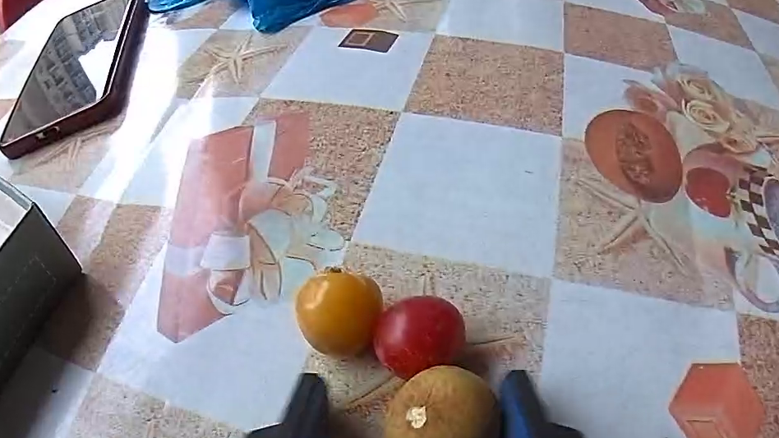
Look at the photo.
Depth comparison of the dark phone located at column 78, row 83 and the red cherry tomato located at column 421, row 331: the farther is the dark phone.
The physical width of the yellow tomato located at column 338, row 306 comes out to 2.1 centimeters.
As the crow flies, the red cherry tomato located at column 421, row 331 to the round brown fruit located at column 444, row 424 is 2.6 centimeters.
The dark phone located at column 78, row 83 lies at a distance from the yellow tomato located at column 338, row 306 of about 21.6 centimeters.
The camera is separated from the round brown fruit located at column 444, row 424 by 10.1 centimeters.
